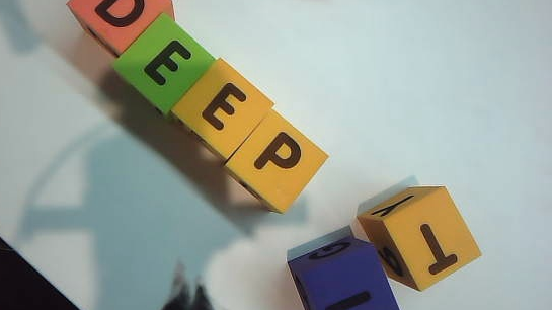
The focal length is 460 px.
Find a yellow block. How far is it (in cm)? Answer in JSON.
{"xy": [276, 161], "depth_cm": 30.4}
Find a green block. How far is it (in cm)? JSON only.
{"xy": [163, 62], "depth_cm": 30.8}
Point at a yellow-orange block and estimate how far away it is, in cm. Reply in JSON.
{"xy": [417, 230], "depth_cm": 30.5}
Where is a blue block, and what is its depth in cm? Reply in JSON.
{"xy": [341, 281], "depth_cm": 29.5}
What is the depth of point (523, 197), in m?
0.366
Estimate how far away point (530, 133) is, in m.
0.375
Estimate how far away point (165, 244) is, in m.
0.337
